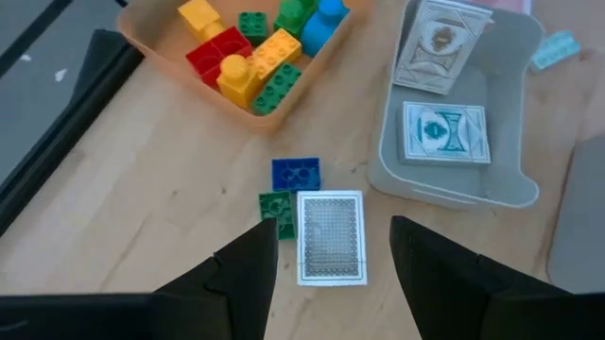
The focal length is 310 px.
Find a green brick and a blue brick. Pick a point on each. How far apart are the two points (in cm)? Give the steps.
Green brick: at (276, 204), depth ≈ 29.9 cm
Blue brick: at (296, 174), depth ≈ 31.1 cm
Offset across the image ≈ 3.5 cm
Depth offset = 31.1 - 29.9 = 1.2 cm
Distance = sqrt(offset across the image^2 + depth offset^2) = sqrt(3.5^2 + 1.2^2) = 3.7 cm
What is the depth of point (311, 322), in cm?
29.3
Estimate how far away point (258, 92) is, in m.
0.34
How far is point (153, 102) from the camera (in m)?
0.34
